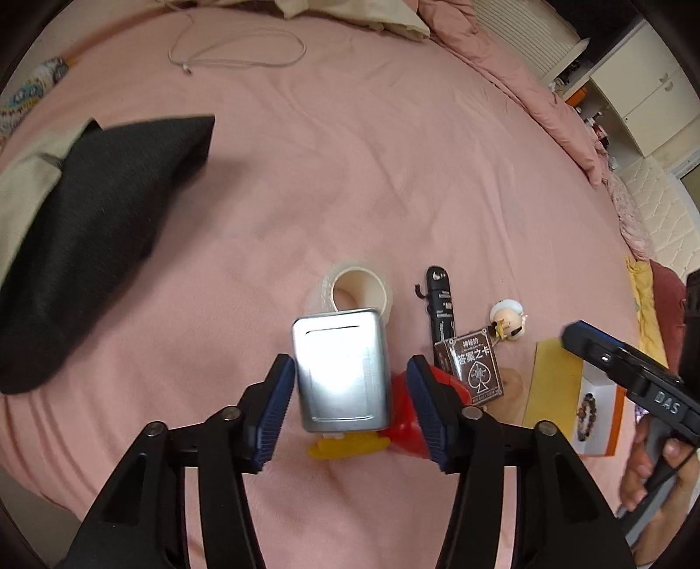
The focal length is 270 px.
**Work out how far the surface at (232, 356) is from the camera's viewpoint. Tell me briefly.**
The depth is 0.144 m.

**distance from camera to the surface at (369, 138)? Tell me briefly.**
0.245 m from the camera.

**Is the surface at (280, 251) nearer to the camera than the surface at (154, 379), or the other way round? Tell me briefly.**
The surface at (154, 379) is the nearer one.

